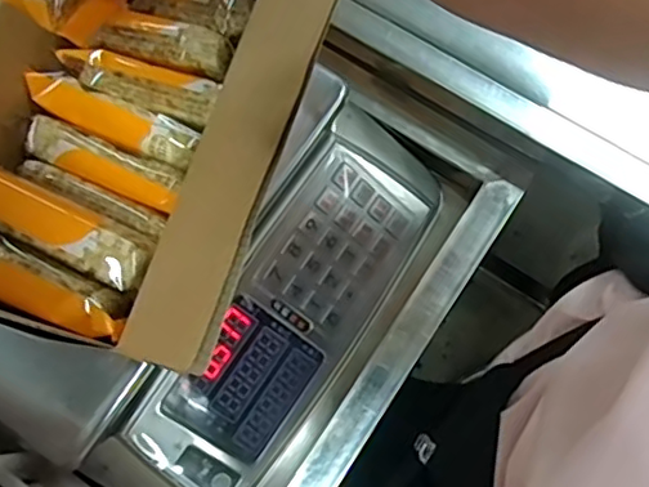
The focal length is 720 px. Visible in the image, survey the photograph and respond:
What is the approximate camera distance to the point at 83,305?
346 mm

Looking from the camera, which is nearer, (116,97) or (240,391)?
(116,97)

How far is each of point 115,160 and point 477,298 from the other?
2.471 feet

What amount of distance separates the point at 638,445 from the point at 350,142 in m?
0.348

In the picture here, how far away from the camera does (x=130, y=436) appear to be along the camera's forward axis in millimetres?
477

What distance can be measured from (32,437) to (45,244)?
0.551ft

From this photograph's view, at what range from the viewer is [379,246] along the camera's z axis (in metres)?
0.546

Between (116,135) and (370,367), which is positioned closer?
(116,135)

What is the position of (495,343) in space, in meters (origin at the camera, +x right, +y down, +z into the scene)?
(0.256, 0.150, 1.077)

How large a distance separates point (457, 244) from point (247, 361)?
0.179m

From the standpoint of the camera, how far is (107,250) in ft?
1.167

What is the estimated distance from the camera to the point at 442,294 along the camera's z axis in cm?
53.5

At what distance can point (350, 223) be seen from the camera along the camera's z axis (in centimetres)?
53.2

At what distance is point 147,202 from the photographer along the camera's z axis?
1.302 feet

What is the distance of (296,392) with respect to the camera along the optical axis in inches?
21.03

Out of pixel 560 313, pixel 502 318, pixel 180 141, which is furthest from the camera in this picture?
pixel 502 318

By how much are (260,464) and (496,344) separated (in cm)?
62.8

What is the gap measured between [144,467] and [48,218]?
0.207 metres

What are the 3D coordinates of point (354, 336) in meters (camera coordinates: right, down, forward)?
(0.023, 0.071, 0.547)

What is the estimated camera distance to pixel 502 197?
548 millimetres

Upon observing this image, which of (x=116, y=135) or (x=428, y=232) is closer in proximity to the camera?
(x=116, y=135)

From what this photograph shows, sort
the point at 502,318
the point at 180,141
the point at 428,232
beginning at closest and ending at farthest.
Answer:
the point at 180,141
the point at 428,232
the point at 502,318

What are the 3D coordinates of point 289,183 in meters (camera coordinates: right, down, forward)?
(-0.025, -0.042, 0.504)
